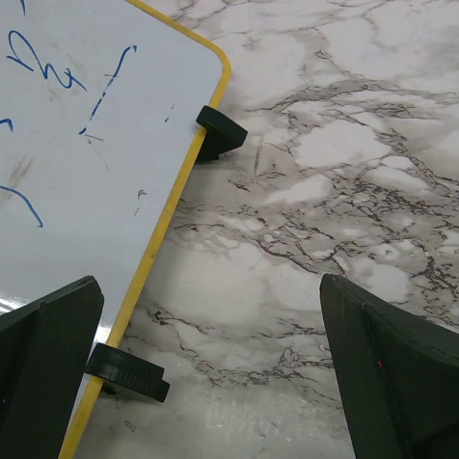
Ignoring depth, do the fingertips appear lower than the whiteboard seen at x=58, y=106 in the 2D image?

Yes

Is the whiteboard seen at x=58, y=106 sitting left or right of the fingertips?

Left

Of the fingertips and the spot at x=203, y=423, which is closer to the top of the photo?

The fingertips

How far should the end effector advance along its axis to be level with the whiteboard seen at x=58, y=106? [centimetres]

Roughly 10.0 cm

